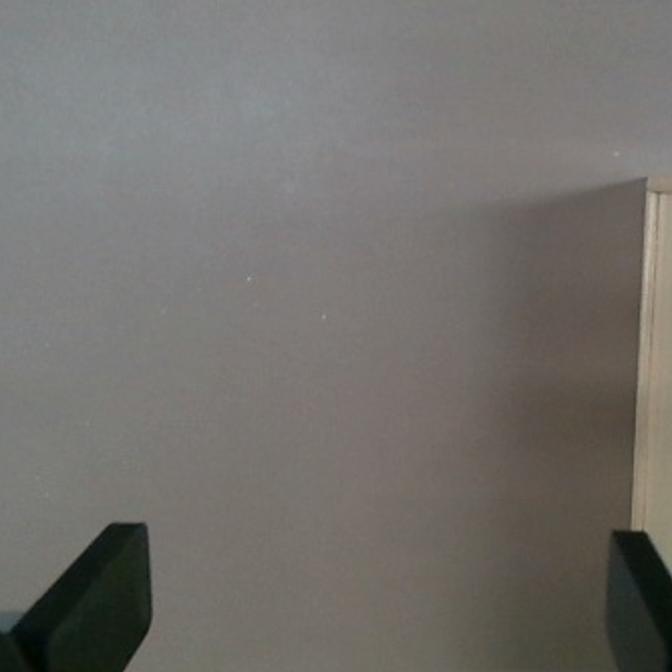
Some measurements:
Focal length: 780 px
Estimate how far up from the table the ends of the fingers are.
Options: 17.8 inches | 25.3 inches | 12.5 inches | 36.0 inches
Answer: 17.8 inches
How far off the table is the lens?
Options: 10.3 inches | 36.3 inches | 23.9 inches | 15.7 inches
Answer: 23.9 inches
